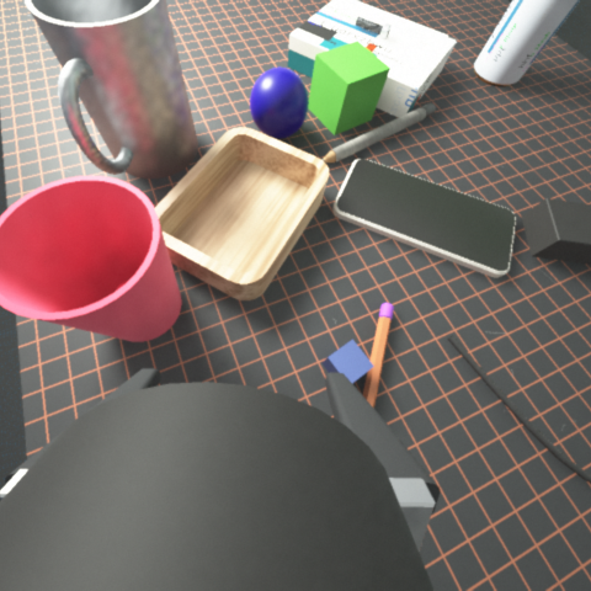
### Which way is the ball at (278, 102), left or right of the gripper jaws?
right

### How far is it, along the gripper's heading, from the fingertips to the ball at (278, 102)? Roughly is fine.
about 19 centimetres

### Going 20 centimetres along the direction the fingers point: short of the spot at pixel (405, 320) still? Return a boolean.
false

